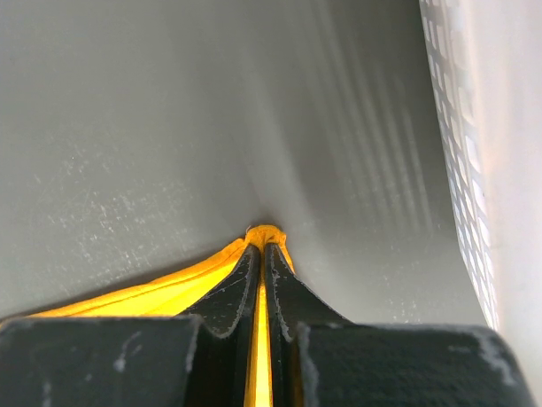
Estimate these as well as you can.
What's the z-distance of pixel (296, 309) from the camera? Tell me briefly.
80 mm, roughly.
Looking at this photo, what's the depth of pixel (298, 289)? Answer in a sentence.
That's 93 mm.
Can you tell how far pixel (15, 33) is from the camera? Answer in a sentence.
That's 109 mm.
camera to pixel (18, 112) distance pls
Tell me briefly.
119 mm from the camera.
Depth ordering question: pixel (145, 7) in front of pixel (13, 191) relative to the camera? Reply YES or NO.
YES
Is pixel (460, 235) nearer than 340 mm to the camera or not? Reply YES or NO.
YES
